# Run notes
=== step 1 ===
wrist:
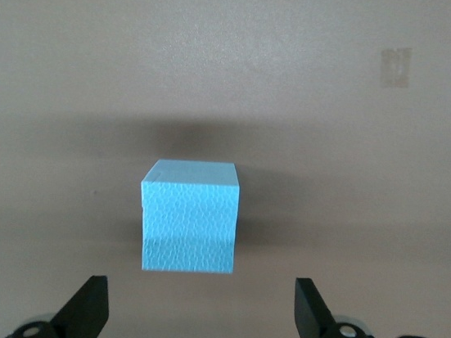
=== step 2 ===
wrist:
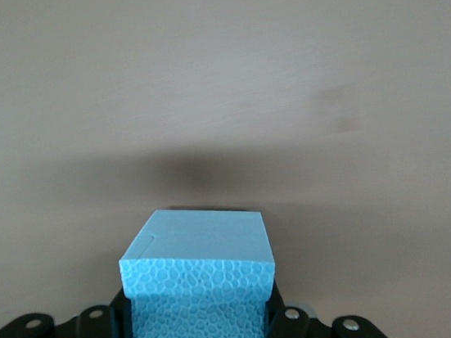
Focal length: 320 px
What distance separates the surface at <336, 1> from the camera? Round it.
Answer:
18 cm
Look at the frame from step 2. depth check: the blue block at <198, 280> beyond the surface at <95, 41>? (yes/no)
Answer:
no
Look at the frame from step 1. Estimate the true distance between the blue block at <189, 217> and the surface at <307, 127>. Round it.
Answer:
12 cm
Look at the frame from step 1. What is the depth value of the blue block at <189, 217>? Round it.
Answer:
21 cm
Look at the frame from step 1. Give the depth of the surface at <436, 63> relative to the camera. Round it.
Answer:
25 cm
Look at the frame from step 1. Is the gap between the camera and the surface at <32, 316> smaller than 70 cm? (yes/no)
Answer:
yes
